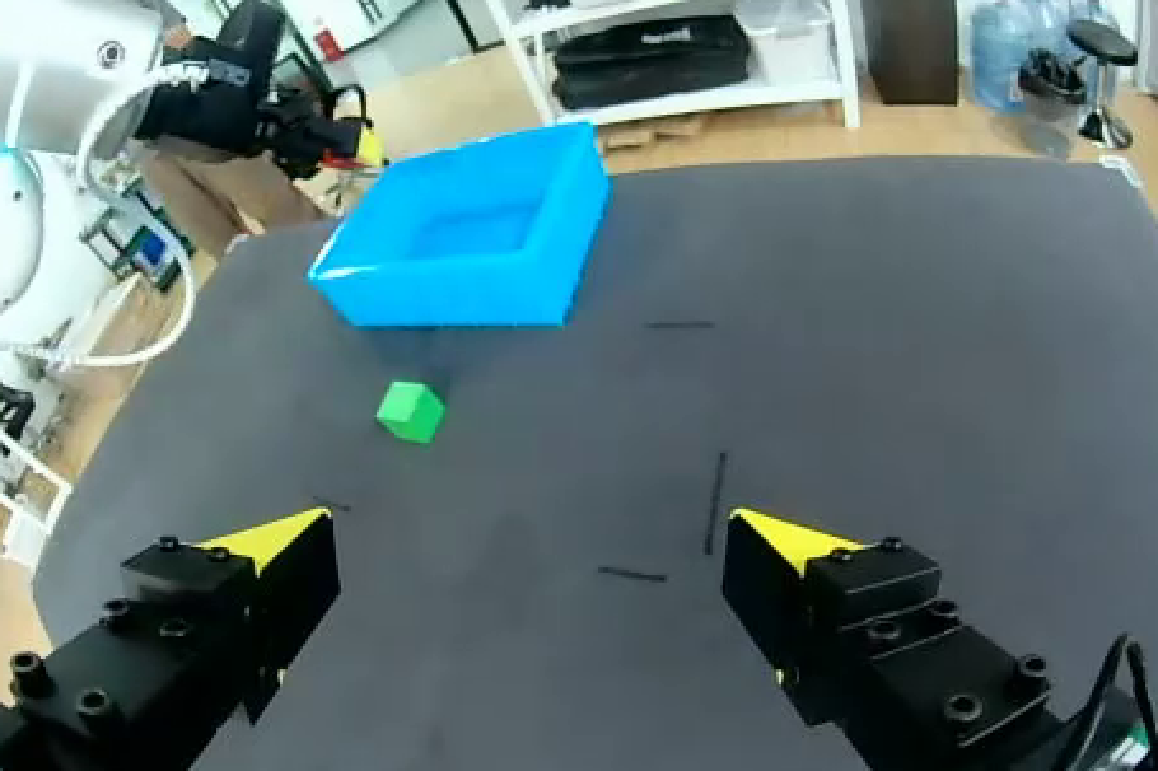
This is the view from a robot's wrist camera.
### To reach the blue box near x=464, y=227 in this image, which way should the green cube near x=413, y=408 go vertically?
up

### i need to know: does the green cube near x=413, y=408 go farther from the camera or closer to the camera when it's moved to the blue box near x=464, y=227?
farther

### I'm curious, is the green cube near x=413, y=408 wider than 2.6 centimetres? Return a boolean.
True

